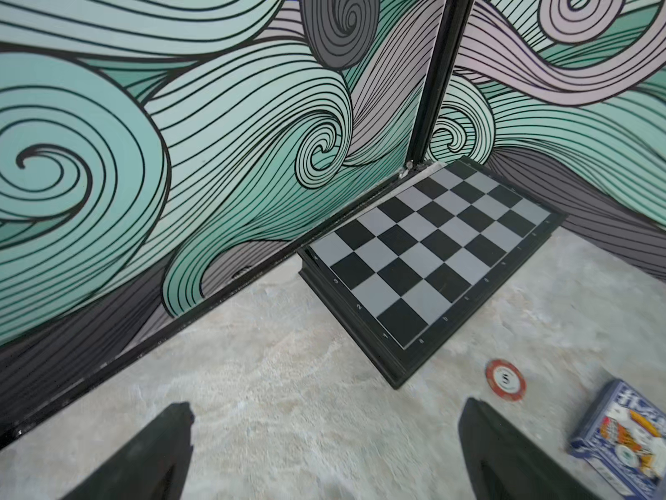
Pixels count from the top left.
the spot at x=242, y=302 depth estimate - 0.347 meters
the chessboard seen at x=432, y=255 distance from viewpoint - 0.355 meters
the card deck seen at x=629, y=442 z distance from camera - 0.258 meters
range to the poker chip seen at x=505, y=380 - 0.302 meters
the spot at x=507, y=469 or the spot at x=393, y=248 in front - the spot at x=507, y=469
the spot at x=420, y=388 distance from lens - 0.294 meters
